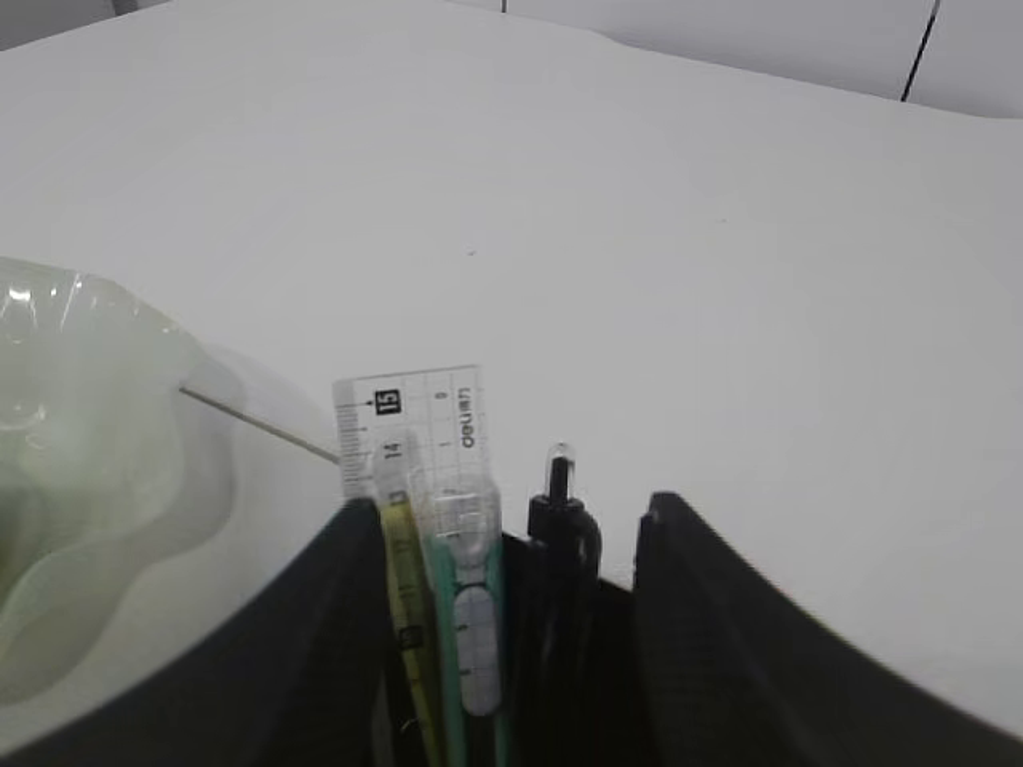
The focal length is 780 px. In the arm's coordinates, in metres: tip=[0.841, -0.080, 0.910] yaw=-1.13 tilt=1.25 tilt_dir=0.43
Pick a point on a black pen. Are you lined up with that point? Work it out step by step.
Black pen: pixel (561, 537)
Going straight down, the gripper lands at: (490, 707)
Offset right in the picture ≈ 0.013 m
Offset up in the picture ≈ 0.024 m
Picture right, in the arm's axes = (cos(yaw), sin(yaw)) = (cos(-1.13), sin(-1.13)) = (0.427, -0.904)
Picture up, in the arm's axes = (-sin(yaw), cos(yaw)) = (0.904, 0.427)
Move = offset right · picture right + offset up · picture up = 0.013 · (0.427, -0.904) + 0.024 · (0.904, 0.427) = (0.027, -0.002) m
New position = tip + move = (0.841, -0.080) + (0.027, -0.002) = (0.868, -0.082) m
Distance to move = √(0.027² + (-0.002)²) = 0.027 m
Lined up (within 0.02 m)? 0.027 ≥ 0.02, so no
